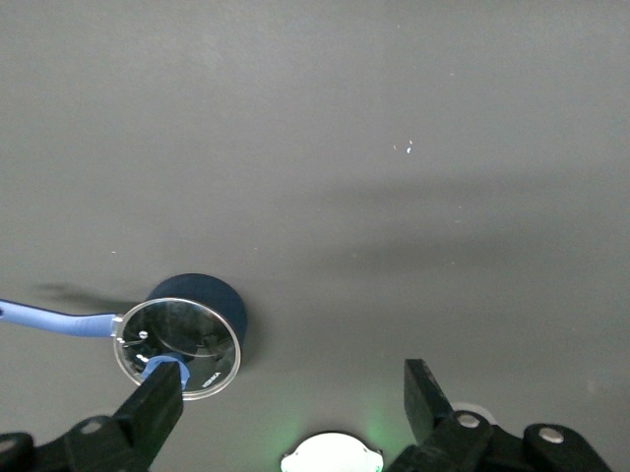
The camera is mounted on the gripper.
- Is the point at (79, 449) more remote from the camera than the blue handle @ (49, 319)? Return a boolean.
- False
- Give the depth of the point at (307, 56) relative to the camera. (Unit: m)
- 0.466 meters, roughly.
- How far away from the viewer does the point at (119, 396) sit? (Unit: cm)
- Somewhere near 65.3 centimeters.
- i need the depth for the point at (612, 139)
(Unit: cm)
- Looks like 50.3 centimeters.
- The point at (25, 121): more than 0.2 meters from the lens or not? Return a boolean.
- True
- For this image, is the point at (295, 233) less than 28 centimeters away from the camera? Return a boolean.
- False
